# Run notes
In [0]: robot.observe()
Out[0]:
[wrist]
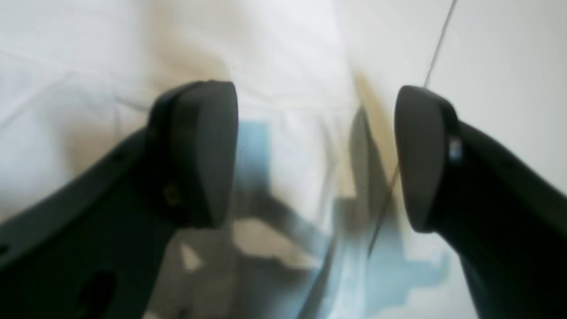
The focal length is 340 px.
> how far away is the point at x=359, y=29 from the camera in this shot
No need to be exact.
It's about 0.14 m away.
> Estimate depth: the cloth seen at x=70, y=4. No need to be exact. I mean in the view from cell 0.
The cloth seen at x=70, y=4 sits about 0.13 m away.
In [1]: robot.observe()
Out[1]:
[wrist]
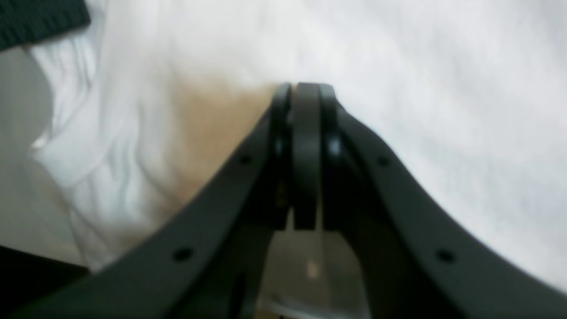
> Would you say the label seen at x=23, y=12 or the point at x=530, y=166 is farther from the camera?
The label seen at x=23, y=12 is deeper.
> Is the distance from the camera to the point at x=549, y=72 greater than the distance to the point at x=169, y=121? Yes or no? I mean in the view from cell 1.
no
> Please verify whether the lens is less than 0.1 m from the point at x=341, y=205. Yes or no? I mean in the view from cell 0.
no
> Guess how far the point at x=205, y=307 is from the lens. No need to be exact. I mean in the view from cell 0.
Its depth is about 0.15 m.
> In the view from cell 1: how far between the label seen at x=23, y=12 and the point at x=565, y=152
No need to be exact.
0.23 m
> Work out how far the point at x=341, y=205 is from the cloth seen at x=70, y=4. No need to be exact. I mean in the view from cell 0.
Around 0.14 m.
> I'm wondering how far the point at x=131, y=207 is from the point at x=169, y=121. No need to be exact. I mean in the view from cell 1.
Around 0.05 m, point to point.
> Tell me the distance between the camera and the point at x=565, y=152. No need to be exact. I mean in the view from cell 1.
It's about 0.12 m away.
